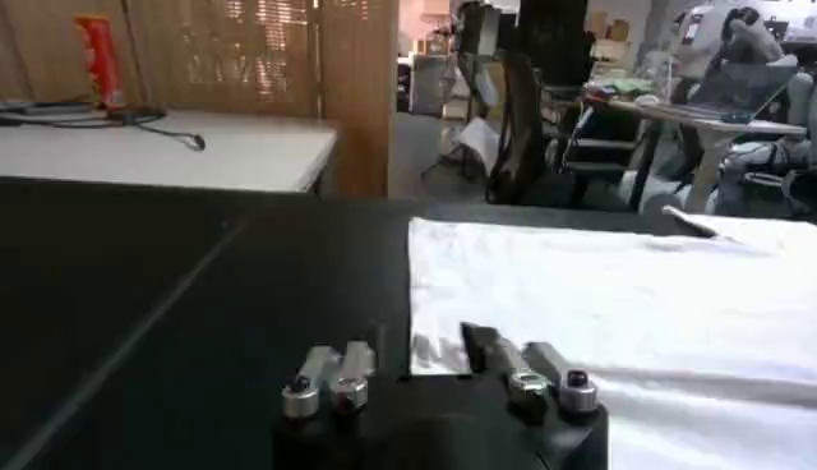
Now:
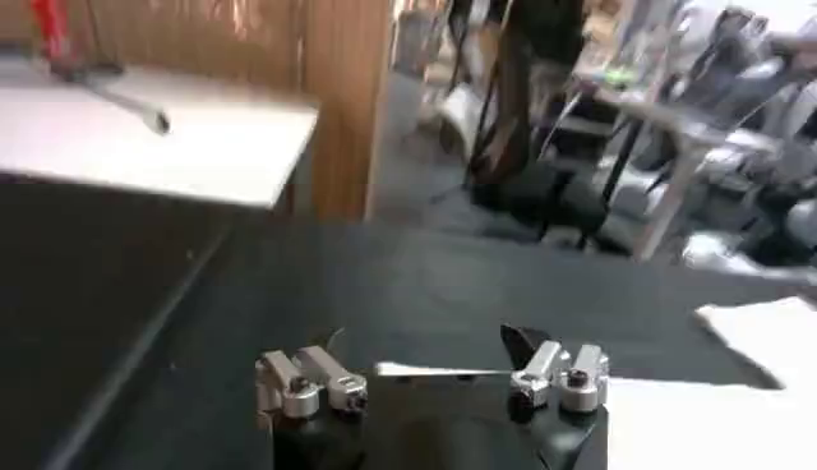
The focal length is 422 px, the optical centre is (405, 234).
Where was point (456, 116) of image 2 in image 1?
[475, 146]
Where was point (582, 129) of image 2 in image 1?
[601, 146]
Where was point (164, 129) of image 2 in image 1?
[200, 147]
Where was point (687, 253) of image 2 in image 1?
hidden
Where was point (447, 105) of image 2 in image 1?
[465, 135]
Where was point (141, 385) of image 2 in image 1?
[183, 304]
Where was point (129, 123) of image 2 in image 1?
[170, 146]
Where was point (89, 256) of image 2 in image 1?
[139, 227]
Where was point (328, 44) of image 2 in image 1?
[343, 71]
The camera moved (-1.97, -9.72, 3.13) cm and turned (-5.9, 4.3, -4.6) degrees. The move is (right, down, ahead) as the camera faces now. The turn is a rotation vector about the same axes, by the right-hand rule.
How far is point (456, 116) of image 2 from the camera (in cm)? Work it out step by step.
In image 1: (475, 146)
Lens distortion: small
Corrected for the turn = (475, 146) rotated by (5.9, -4.3, 4.6) degrees = (453, 105)
Parallax in y = 105 - 116 = -11 px
Pixels from centre = 105 - 234 = -129 px
Depth = (focal length * move down - pixels from centre * move ahead) / parallax = (422 * (-9.72) - (-129) * 3.13) / (-11) = (-4101.84 - (-403.77)) / (-11) = -3698.07 / (-11) = 336.2 cm
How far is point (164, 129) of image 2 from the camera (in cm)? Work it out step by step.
In image 1: (200, 147)
Lens distortion: small
Corrected for the turn = (200, 147) rotated by (5.9, -4.3, 4.6) degrees = (162, 77)
Parallax in y = 77 - 129 = -52 px
Pixels from centre = 77 - 234 = -157 px
Depth = (focal length * move down - pixels from centre * move ahead) / parallax = (422 * (-9.72) - (-157) * 3.13) / (-52) = (-4101.84 - (-491.41)) / (-52) = -3610.43 / (-52) = 69.4 cm
